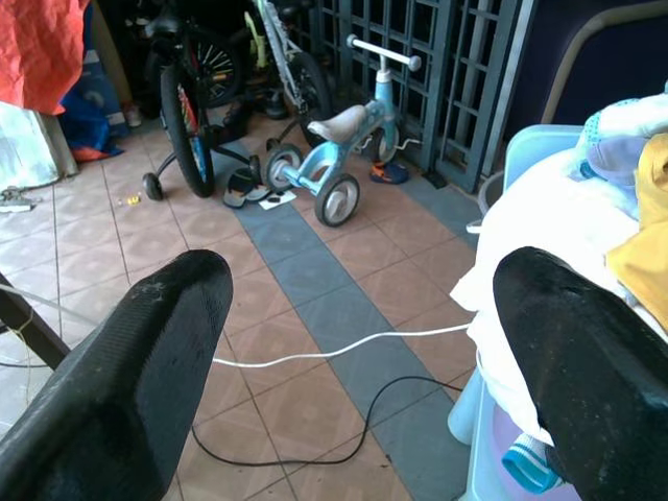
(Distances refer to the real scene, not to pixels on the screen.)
Give me the direct distance from the spot at <180, 276> to the spot at <232, 231>. A rough figure will do. -> 53 inches
Give me the range from the camera to the spot at <232, 231>. A rough figure will do. -> 54 inches
Need the closer of the spot at <424, 147> and the spot at <300, 466> to the camera. -> The spot at <300, 466>
Need depth of the spot at <180, 276> from the camera. A rough figure will do. -> 3 inches
Which object, the spot at <116, 333> or the spot at <628, 175>, has more distance to the camera? -> The spot at <628, 175>
Measure how far the spot at <424, 147> and the spot at <628, 175> are from each other. A rough figure will do. -> 48 inches
Give me the depth of the spot at <391, 229>. A rough figure will do. -> 53 inches
